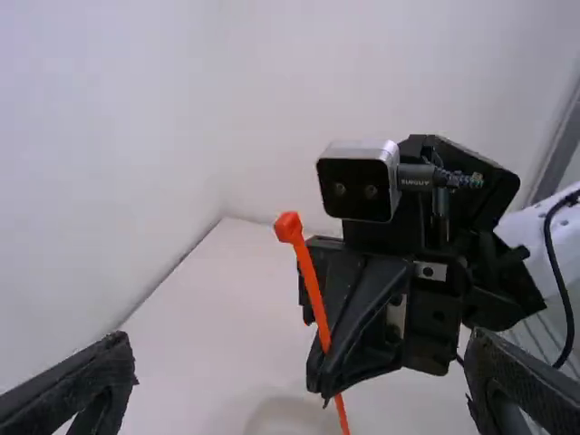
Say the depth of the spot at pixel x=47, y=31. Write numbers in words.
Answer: Thirty-nine centimetres.
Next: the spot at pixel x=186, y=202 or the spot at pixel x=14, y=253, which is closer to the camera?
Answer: The spot at pixel x=14, y=253.
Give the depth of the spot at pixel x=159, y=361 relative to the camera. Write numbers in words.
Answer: Fifty-five centimetres.
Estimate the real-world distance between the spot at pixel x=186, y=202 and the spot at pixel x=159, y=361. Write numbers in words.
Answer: Thirty-six centimetres.
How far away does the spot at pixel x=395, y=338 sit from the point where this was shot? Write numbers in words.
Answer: Twenty centimetres.
